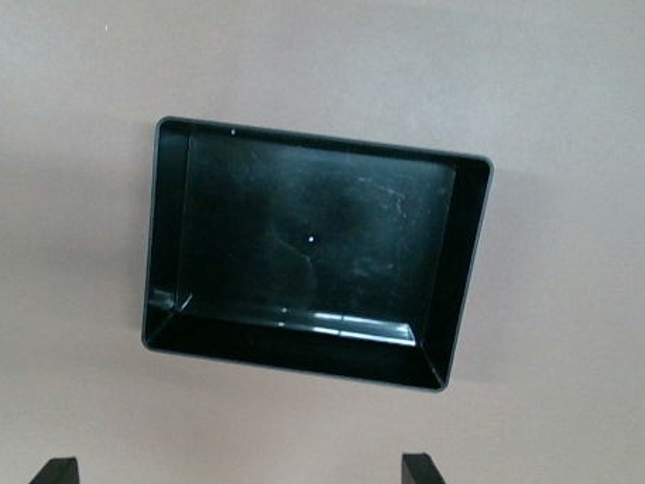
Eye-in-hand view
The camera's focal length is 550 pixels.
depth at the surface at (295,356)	58.8 cm
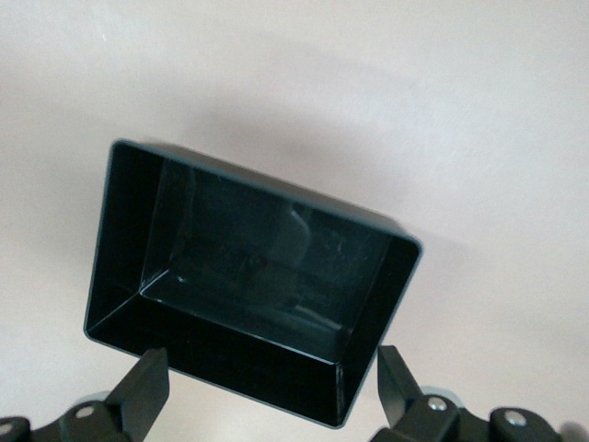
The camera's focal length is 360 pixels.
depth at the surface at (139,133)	44.7 cm
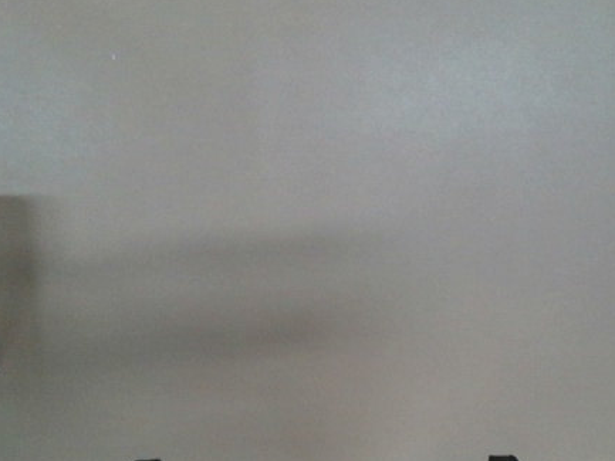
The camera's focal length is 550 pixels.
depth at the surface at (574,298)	61.3 cm
